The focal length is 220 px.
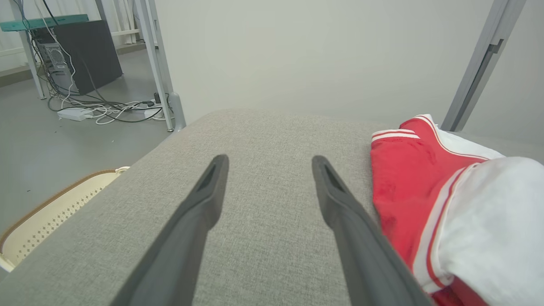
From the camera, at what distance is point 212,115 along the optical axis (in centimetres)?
46.9

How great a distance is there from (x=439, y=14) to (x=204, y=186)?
0.689m

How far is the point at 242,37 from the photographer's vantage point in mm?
677

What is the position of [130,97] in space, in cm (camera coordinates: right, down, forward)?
(-95.0, -37.3, 146.1)

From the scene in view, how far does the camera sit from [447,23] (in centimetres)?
49.7

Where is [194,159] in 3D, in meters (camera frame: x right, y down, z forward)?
(-0.109, 0.009, 0.310)

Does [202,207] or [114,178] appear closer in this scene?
[202,207]

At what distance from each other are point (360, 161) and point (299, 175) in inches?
3.45

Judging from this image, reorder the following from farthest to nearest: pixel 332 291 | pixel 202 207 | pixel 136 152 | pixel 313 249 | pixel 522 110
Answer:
pixel 136 152 > pixel 522 110 > pixel 313 249 > pixel 332 291 > pixel 202 207

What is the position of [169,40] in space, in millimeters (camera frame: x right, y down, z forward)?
(-366, -400, 766)

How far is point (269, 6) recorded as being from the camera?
0.606m

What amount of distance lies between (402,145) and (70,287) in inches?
13.87

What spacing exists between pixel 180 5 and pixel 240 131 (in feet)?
1.925

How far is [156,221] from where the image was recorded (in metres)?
0.224

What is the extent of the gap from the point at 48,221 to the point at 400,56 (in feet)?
3.222

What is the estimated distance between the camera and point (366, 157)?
0.980ft

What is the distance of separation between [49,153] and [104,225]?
111.8 cm

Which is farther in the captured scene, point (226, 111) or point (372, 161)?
point (226, 111)

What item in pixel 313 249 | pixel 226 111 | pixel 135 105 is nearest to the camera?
pixel 313 249

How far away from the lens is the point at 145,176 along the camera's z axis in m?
0.287

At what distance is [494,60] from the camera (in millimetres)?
508

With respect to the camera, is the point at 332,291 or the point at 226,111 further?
the point at 226,111

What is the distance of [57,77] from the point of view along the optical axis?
143.6 cm
